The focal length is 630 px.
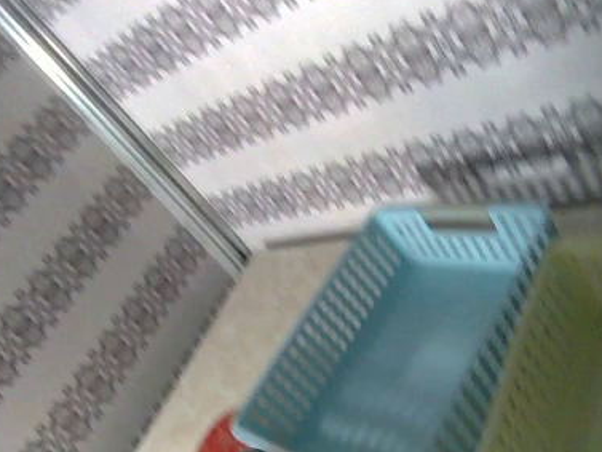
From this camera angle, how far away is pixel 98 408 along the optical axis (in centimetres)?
83.7

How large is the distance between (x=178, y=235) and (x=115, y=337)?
0.626 feet

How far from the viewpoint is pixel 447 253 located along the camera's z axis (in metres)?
0.683

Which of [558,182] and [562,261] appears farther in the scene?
[558,182]

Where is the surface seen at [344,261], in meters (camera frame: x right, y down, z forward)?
(0.044, 0.038, 0.678)

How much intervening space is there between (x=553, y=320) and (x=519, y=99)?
22.6 cm

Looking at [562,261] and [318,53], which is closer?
[562,261]

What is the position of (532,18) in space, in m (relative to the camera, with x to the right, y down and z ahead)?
(0.195, -0.176, 0.564)

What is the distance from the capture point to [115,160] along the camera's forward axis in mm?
908

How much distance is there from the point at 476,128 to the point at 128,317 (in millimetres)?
535

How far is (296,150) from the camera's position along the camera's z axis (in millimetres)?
812

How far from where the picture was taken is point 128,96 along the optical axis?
864mm

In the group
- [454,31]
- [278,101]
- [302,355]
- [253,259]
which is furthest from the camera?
[253,259]

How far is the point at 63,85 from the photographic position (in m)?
0.849

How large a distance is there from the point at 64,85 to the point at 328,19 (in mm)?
407

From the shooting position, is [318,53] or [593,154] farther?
[318,53]

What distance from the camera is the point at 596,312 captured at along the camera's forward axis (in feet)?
1.790

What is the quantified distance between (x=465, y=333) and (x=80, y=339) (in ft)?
1.672

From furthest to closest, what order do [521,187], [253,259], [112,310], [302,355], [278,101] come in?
1. [253,259]
2. [112,310]
3. [278,101]
4. [521,187]
5. [302,355]

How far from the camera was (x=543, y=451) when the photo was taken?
1.555 ft

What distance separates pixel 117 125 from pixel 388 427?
566mm

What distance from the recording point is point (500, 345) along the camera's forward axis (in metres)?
0.507

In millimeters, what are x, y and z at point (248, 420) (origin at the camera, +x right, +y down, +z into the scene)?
(-51, 189, 598)
